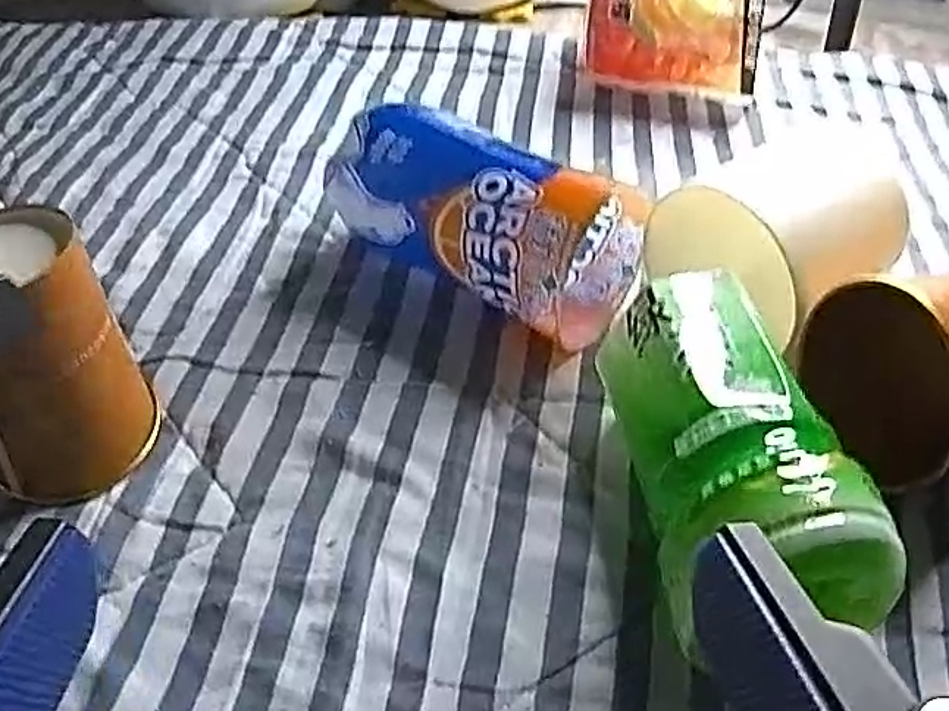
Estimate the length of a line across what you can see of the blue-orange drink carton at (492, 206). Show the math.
Physical span ~ 5.7 cm
Edges: (452, 279), (523, 150)
Span in pixels = sqrt((523 - 452)**2 + (279 - 150)**2) = 147 px
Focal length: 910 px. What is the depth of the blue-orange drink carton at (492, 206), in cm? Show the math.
Distance from the camera = focal length * physical span / span in pixels = 910 * 5.7 / 147 = 35.3 cm
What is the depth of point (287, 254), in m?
0.415
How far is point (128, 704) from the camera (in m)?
0.240
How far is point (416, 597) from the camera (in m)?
0.268
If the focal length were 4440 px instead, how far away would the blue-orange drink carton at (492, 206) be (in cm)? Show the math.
Distance from the camera = focal length * physical span / span in pixels = 4440 * 5.7 / 147 = 172.2 cm
